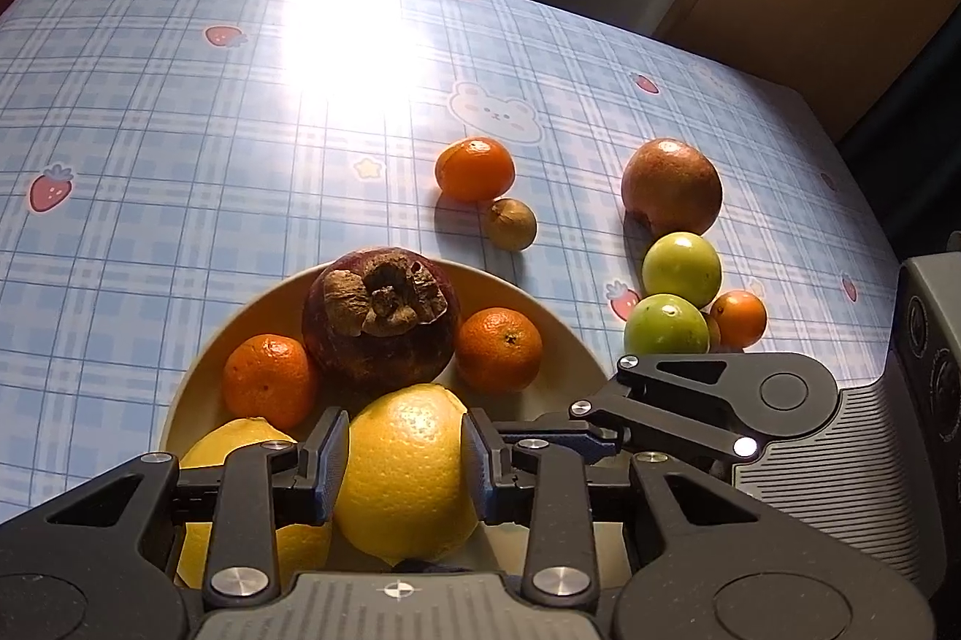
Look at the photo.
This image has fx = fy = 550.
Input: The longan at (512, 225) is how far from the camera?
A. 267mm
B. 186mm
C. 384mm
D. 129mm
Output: A.
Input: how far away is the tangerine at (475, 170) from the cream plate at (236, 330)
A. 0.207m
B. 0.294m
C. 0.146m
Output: C.
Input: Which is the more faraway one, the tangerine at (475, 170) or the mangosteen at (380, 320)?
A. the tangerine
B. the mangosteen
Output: A.
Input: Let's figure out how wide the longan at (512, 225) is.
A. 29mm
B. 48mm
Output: A.
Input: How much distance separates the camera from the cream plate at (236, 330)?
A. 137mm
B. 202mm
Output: B.
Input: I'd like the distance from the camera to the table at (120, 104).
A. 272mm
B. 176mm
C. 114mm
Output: A.
